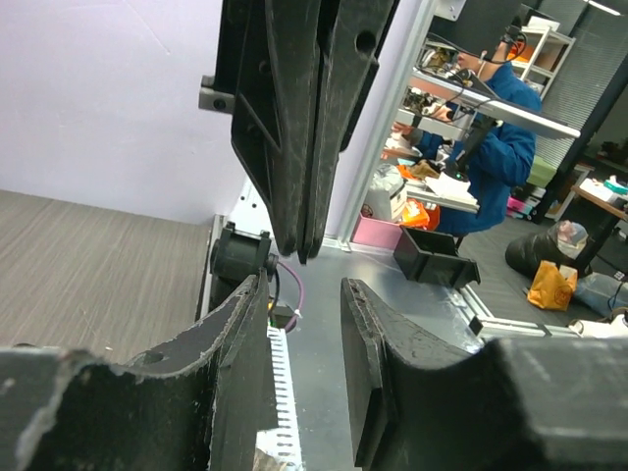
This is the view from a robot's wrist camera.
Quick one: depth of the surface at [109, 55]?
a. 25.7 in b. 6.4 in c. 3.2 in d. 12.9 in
a
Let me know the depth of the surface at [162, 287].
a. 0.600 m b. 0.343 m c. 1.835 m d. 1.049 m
a
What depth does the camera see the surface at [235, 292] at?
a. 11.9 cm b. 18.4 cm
a
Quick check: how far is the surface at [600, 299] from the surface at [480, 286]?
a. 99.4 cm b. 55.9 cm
a
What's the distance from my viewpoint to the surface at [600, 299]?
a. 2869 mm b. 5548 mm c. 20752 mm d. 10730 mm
a
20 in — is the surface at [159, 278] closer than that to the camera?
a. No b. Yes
a
